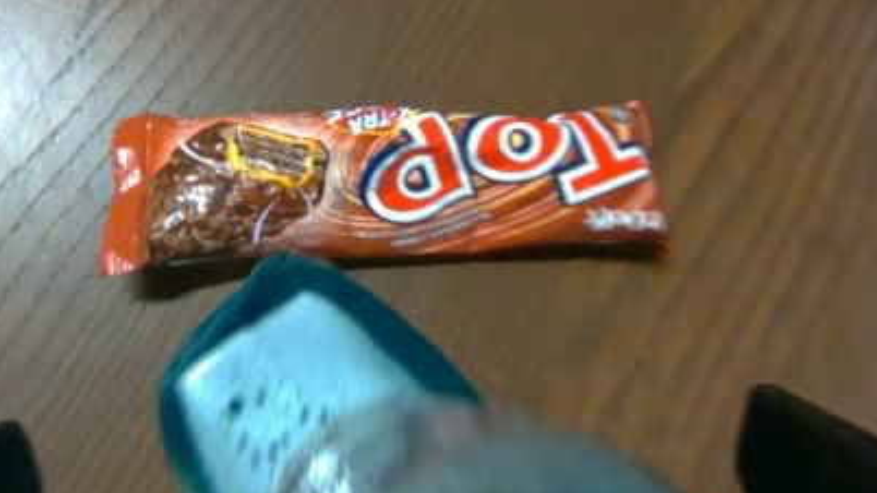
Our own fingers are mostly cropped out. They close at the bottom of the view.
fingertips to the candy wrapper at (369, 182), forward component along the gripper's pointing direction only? about 12.0 cm
